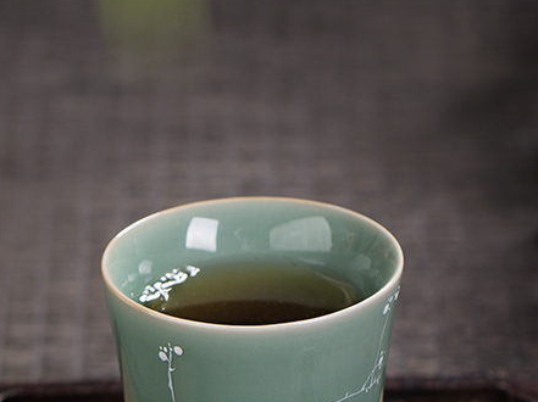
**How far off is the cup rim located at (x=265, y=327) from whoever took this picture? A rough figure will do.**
442 millimeters.

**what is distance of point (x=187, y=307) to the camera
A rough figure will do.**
472 millimeters.

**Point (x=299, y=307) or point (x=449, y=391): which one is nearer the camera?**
Point (x=299, y=307).

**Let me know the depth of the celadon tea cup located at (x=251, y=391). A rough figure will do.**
454 millimeters.

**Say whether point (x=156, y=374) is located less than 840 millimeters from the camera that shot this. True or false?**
True.

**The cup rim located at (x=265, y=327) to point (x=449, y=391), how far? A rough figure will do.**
126 millimeters.

